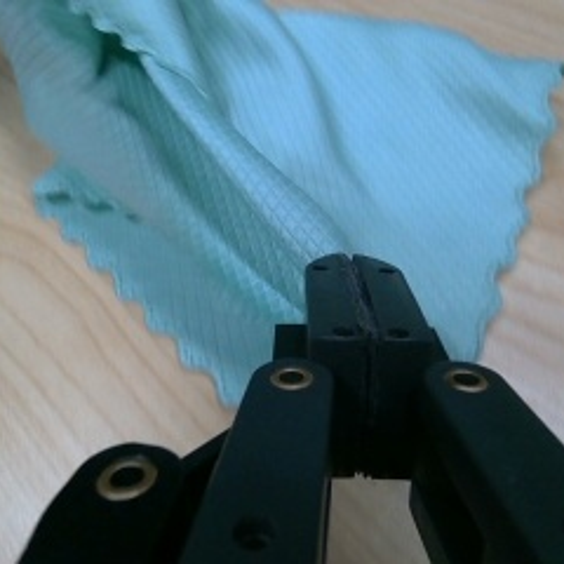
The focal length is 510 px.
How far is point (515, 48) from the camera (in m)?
0.177
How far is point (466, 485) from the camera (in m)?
0.058
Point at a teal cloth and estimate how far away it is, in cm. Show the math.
Pixel: (271, 137)
Edges: (38, 202), (522, 202)
Span in the image = 522 - 38 = 484 px
Real span: about 13.7 cm
Depth = focal length * real span / span in the image = 510 * 13.7 / 484 = 14.4 cm
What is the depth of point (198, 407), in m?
0.114
